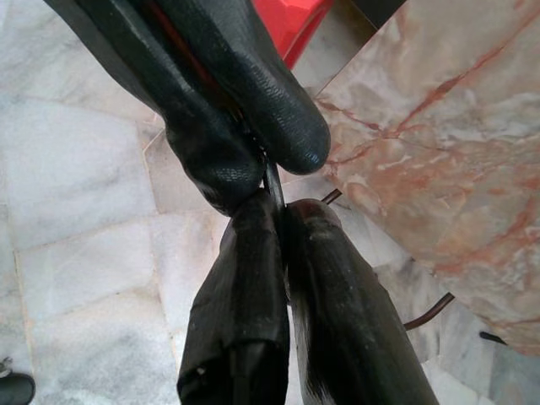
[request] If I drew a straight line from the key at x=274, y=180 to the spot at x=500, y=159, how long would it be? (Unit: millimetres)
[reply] 598 mm.
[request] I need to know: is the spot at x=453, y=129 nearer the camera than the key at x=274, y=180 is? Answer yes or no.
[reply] No.
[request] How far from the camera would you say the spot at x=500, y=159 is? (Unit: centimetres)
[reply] 56.0 cm.
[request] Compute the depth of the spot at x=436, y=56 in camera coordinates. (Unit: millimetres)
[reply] 505 mm.
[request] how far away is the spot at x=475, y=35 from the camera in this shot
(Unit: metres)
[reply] 0.464 m.
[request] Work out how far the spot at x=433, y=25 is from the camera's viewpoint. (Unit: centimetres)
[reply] 48.1 cm.
